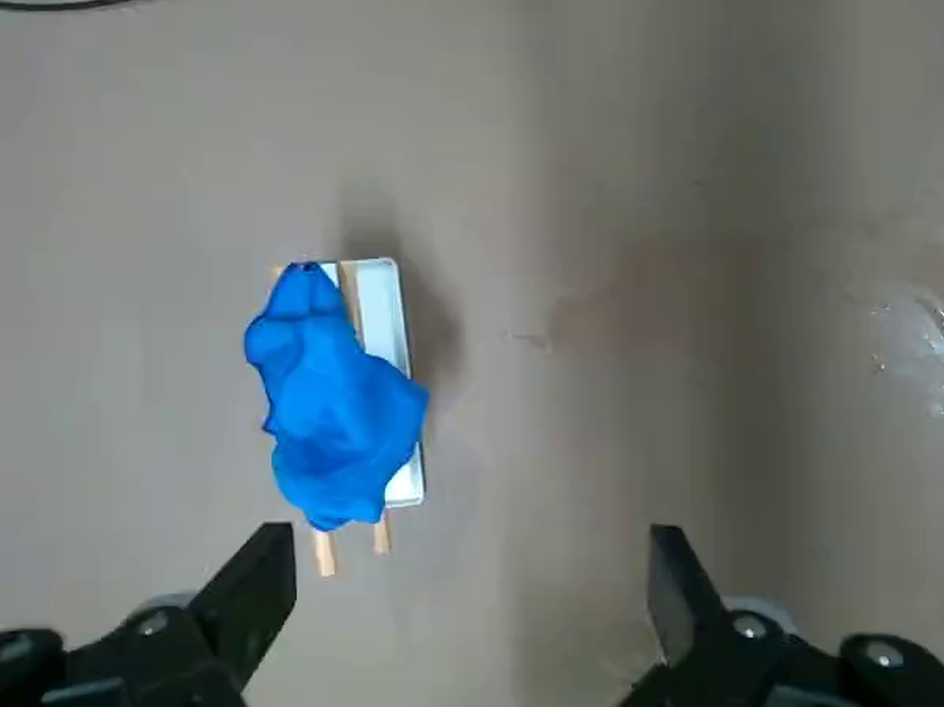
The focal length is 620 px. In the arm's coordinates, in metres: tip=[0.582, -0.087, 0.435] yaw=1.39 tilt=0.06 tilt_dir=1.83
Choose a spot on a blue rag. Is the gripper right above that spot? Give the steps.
Blue rag: at (344, 415)
Going straight down, the gripper lands at: (480, 344)
Offset right in the picture ~ -0.097 m
Offset up in the picture ~ -0.033 m
Picture right, in the arm's axes = (cos(yaw), sin(yaw)) = (cos(1.39), sin(1.39)) = (0.180, 0.984)
Picture up, in the arm's axes = (-sin(yaw), cos(yaw)) = (-0.984, 0.180)
Move = offset right * picture right + offset up * picture up = -0.097 * (0.180, 0.984) + (-0.033) * (-0.984, 0.180) = (0.015, -0.101) m
Target = tip + move = (0.582, -0.087) + (0.015, -0.101) = (0.597, -0.188) m
Length of the move = sqrt(0.015**2 + (-0.101)**2) = 0.102 m
Lined up (within 0.02 m)? 0.102 >= 0.02, so no
